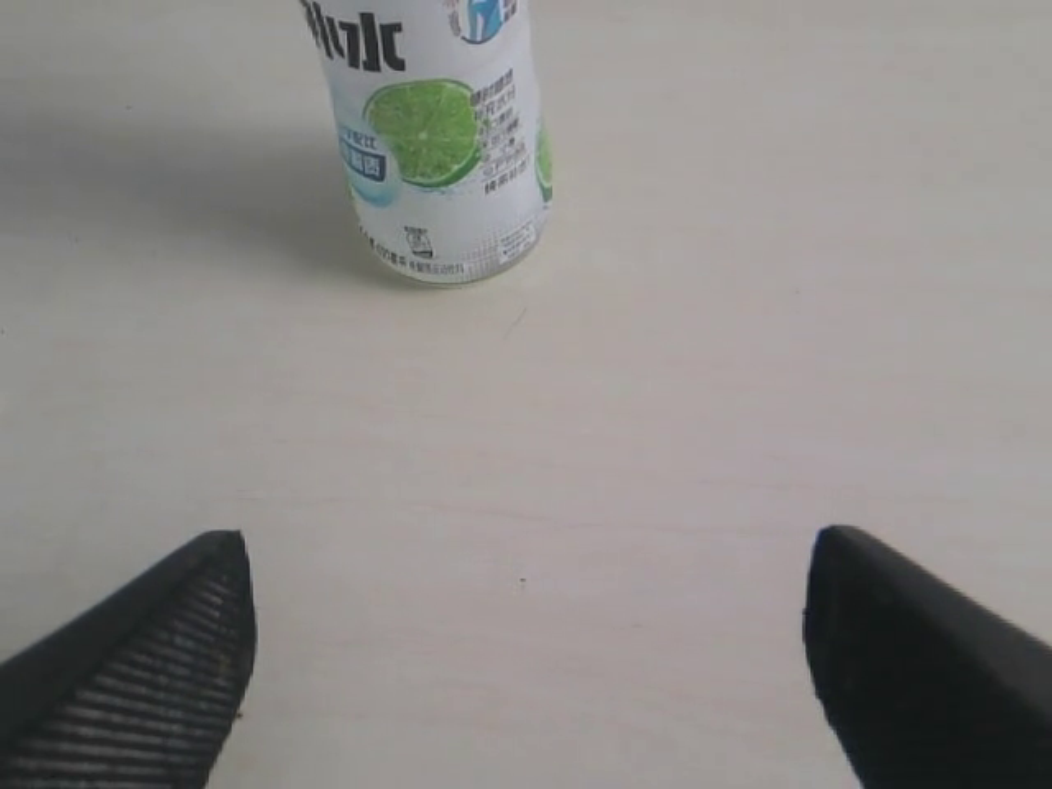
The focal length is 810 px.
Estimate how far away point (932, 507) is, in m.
0.24
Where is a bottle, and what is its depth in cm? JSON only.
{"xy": [433, 78], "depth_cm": 21.2}
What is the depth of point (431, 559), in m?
0.24
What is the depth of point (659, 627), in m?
0.22
